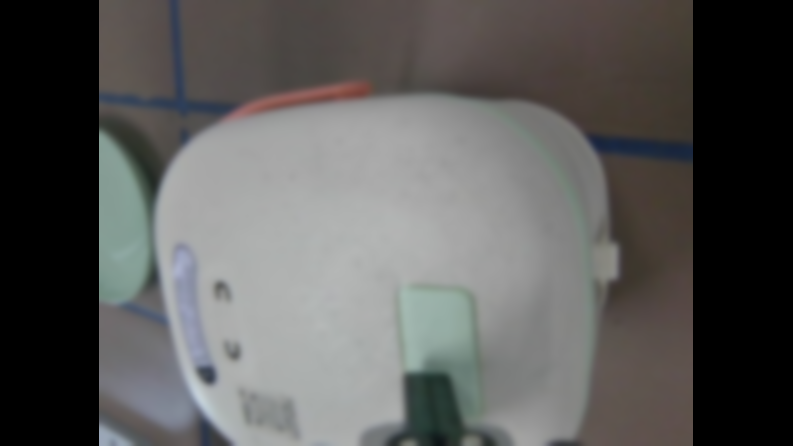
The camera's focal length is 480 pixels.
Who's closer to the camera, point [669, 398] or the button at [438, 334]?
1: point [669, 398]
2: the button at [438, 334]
2
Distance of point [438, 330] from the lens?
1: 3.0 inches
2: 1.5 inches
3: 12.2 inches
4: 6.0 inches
4
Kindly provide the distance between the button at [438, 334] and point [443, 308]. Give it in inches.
0.4 inches
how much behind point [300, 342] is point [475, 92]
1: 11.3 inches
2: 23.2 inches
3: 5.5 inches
3
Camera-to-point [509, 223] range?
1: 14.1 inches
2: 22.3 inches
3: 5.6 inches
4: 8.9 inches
3
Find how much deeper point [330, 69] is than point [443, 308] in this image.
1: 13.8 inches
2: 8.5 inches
2
